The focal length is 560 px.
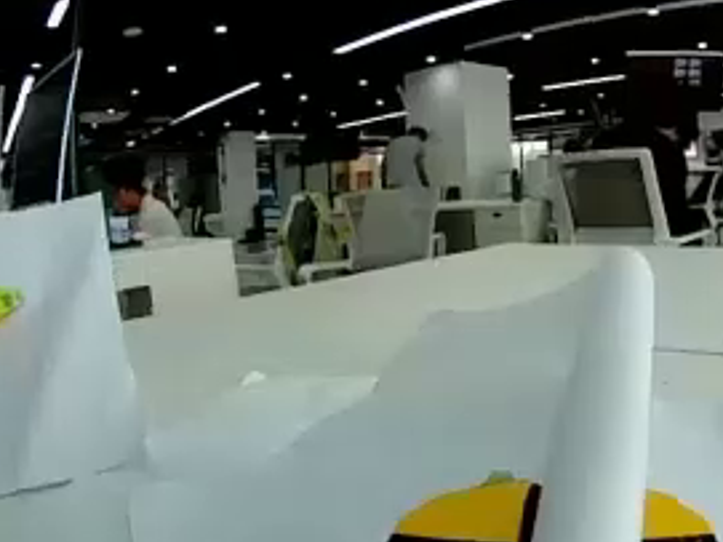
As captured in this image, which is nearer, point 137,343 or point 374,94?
point 137,343

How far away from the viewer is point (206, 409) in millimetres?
391

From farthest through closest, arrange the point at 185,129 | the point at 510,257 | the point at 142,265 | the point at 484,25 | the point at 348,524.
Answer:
1. the point at 185,129
2. the point at 484,25
3. the point at 142,265
4. the point at 510,257
5. the point at 348,524

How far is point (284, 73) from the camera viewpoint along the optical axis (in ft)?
17.804

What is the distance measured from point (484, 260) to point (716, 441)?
0.783m

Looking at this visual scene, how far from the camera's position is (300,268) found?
2.597m

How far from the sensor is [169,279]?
2.151 meters

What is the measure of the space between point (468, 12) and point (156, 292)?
12.928 feet

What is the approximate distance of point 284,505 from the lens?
0.249 meters

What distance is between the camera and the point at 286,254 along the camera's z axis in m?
2.667

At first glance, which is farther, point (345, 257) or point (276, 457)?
point (345, 257)

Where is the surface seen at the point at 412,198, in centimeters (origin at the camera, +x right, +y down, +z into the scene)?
(23.3, -33.3, 260.2)

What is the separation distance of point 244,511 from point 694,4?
5.635m

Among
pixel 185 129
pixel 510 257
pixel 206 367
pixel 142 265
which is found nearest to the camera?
pixel 206 367

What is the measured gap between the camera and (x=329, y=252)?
2799 millimetres

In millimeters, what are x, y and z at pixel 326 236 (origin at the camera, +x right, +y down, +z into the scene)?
(-176, -168, 2803)

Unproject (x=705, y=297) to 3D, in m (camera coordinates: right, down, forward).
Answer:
(0.369, 0.035, 0.528)

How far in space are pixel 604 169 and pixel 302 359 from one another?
165.0 centimetres

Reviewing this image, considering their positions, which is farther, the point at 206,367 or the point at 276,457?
the point at 206,367

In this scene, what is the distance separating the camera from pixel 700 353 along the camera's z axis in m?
0.365

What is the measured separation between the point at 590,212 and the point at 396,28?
3.678 metres

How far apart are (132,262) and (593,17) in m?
4.722

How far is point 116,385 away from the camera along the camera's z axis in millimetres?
340
